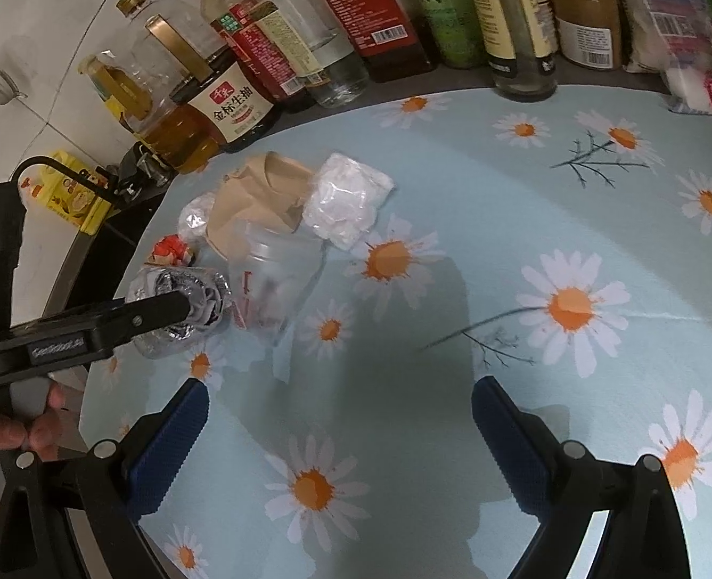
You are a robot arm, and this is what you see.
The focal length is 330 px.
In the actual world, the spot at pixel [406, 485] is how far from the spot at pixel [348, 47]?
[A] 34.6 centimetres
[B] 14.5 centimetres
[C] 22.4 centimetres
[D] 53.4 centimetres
A
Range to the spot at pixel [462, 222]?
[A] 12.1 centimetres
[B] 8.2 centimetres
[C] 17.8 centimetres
C
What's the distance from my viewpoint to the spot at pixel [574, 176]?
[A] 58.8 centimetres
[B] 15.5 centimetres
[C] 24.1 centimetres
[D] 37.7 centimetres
B
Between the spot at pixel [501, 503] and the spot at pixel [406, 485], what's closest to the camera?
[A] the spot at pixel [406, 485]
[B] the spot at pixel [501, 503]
B
